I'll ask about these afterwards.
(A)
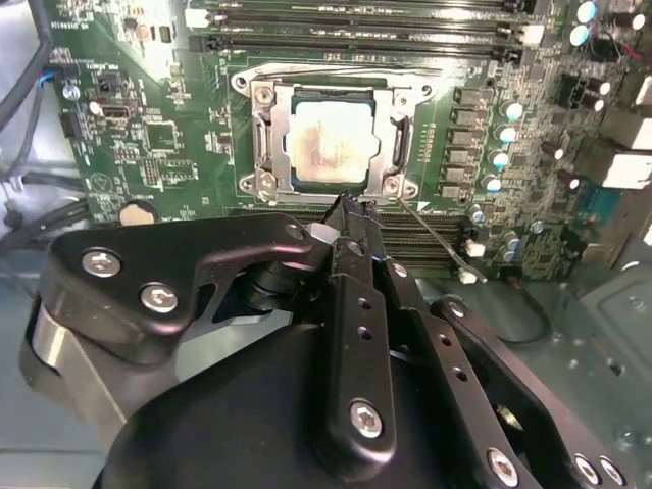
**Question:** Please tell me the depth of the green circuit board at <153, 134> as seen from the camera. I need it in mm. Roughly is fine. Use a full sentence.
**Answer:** The green circuit board at <153, 134> appears at a camera distance of 217 mm.

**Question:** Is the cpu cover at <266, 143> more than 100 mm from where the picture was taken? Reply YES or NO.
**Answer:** YES

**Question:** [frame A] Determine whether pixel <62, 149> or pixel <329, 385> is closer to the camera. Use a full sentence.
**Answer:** Between pixel <329, 385> and pixel <62, 149>, the nearer to the camera turns out to be pixel <329, 385>.

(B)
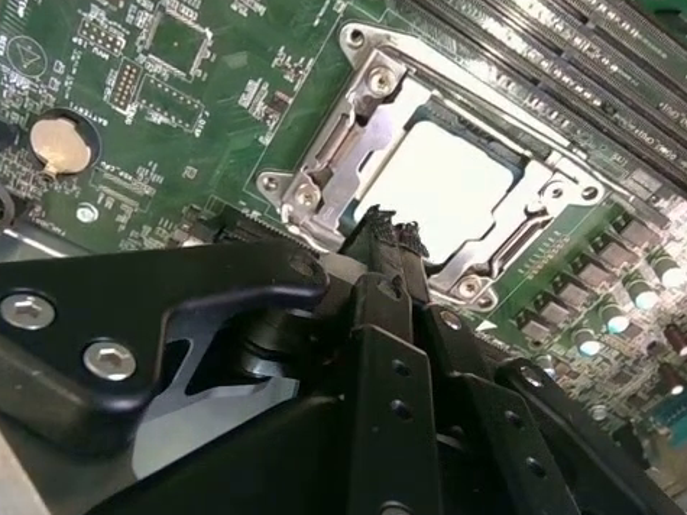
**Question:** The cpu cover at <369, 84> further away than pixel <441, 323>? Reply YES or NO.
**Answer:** YES

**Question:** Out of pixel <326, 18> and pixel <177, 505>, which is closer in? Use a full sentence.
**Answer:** When pixel <326, 18> and pixel <177, 505> are compared by distance to the camera, the closer is pixel <177, 505>.

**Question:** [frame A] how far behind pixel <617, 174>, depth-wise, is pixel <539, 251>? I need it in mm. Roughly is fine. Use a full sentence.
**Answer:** The depth of pixel <539, 251> minus the depth of pixel <617, 174> comes out to 60 mm.

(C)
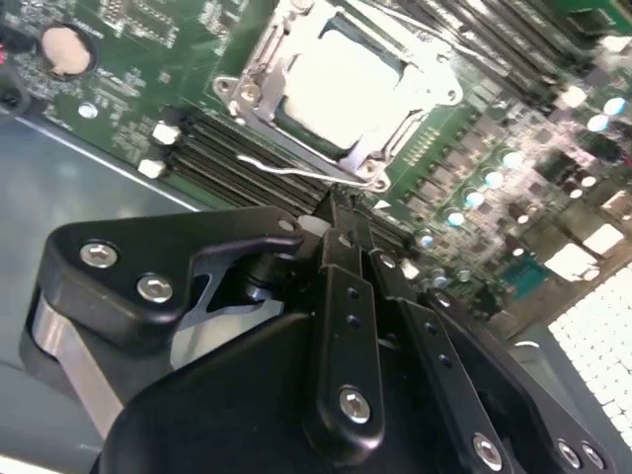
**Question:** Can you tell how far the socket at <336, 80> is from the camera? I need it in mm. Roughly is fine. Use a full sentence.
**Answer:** The depth of the socket at <336, 80> is 176 mm.

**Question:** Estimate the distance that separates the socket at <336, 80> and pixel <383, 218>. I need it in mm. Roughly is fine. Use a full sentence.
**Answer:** The actual distance between the socket at <336, 80> and pixel <383, 218> is close to 82 mm.

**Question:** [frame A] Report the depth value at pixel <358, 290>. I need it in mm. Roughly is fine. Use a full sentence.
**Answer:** The camera is separated from pixel <358, 290> by 96 mm.

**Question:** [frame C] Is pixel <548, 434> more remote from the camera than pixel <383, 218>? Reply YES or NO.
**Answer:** NO

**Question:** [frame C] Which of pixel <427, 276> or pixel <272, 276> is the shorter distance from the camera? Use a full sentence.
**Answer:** When pixel <427, 276> and pixel <272, 276> are compared by distance to the camera, the closer is pixel <272, 276>.

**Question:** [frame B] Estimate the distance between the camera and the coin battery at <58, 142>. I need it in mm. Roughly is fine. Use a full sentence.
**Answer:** By my estimate, the coin battery at <58, 142> is 189 mm from the camera.

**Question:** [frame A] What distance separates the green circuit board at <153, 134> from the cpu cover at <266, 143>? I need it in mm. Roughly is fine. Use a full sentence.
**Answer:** The cpu cover at <266, 143> lies at a distance from the green circuit board at <153, 134> of about 62 mm.

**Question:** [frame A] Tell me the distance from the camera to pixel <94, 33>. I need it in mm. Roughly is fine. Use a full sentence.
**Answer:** Pixel <94, 33> sits 190 mm from the camera.

